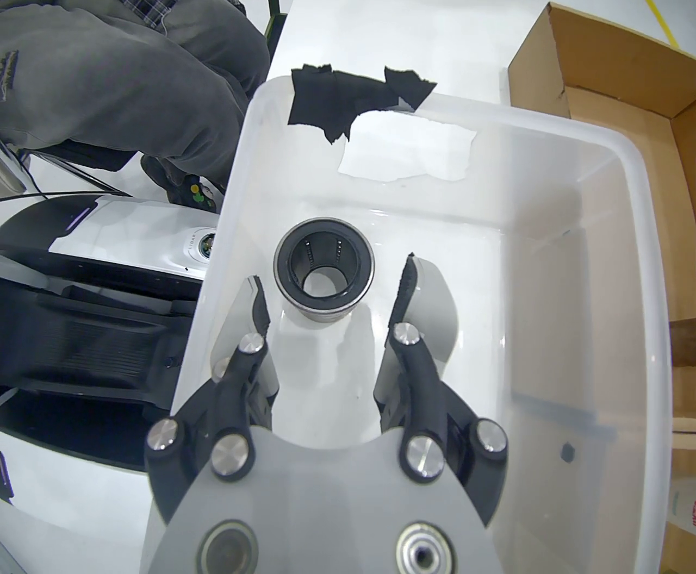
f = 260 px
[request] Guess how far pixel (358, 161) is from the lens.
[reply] 166mm.
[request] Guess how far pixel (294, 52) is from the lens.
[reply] 260mm.
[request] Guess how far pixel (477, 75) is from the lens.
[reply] 255mm.
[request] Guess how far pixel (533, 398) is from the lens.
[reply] 157mm.
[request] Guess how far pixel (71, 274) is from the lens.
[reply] 485mm.
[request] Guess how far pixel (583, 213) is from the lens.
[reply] 139mm.
